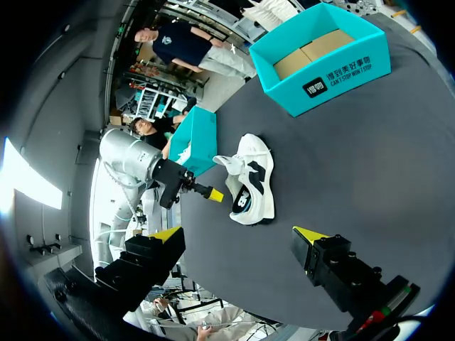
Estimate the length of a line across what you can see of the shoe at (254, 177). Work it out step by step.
Real span ≈ 13.5 cm
Opposite edges: (227, 186), (271, 173)
Span in pixels = √((271 − 227)² + (186 − 173)²) = 46 px
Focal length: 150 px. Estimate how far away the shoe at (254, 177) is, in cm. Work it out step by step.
Depth = focal length × real span ÷ span in pixels = 150 × 13.5 ÷ 46 = 44.0 cm
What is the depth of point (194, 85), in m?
3.062
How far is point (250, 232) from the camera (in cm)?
47.3
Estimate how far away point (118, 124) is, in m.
3.527
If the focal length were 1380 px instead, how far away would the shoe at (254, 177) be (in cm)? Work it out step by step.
Depth = focal length × real span ÷ span in pixels = 1380 × 13.5 ÷ 46 = 405.0 cm
